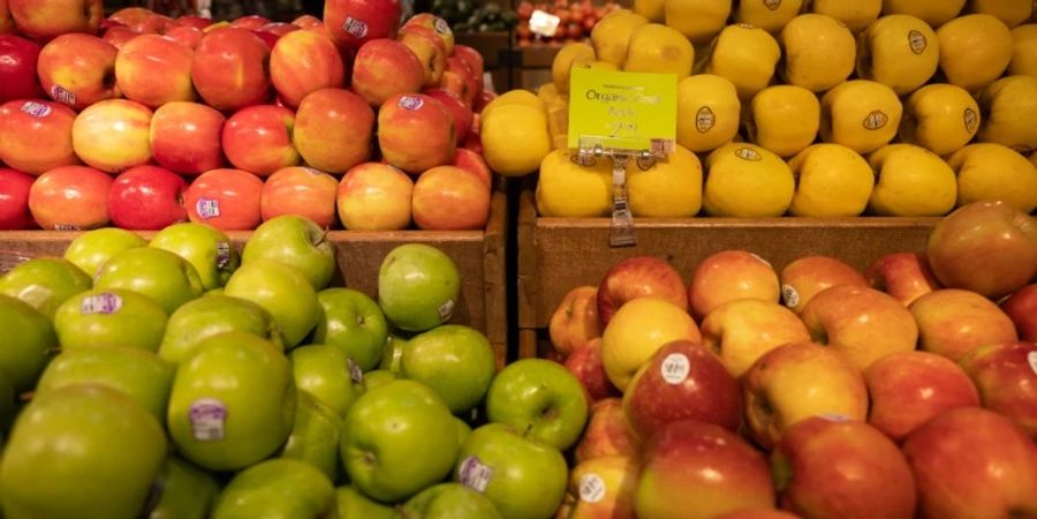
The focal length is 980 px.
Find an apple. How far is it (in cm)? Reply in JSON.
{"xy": [70, 198], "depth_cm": 91.6}
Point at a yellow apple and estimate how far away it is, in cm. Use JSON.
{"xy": [747, 182], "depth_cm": 87.9}
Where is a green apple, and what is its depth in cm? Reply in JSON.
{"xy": [232, 401], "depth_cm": 57.3}
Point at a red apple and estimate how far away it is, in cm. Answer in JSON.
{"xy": [915, 391], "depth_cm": 63.1}
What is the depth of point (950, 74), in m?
0.956
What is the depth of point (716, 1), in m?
0.948
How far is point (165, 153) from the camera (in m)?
0.923
